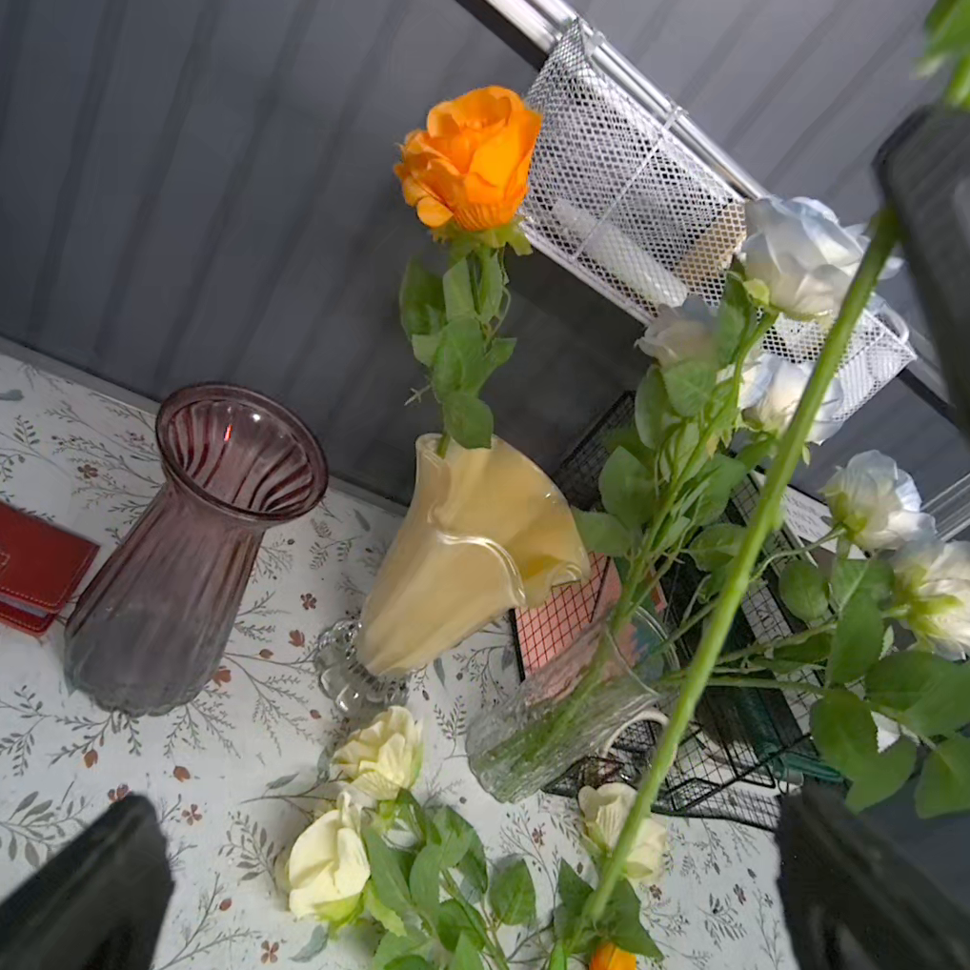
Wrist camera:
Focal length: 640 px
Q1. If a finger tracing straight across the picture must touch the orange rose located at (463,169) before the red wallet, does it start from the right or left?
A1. right

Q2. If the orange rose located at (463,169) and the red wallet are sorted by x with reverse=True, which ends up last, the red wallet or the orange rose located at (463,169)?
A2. the red wallet

